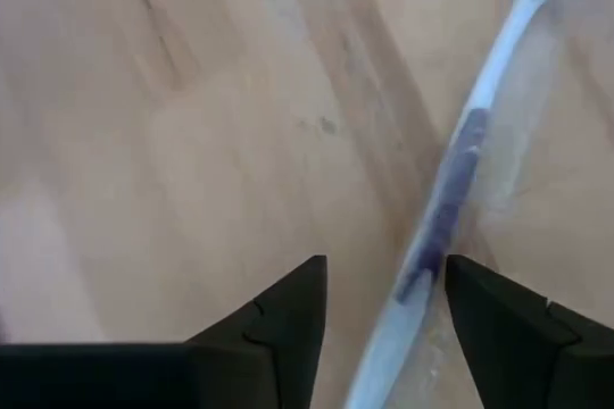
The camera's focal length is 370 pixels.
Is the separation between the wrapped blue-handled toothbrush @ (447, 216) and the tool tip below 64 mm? yes
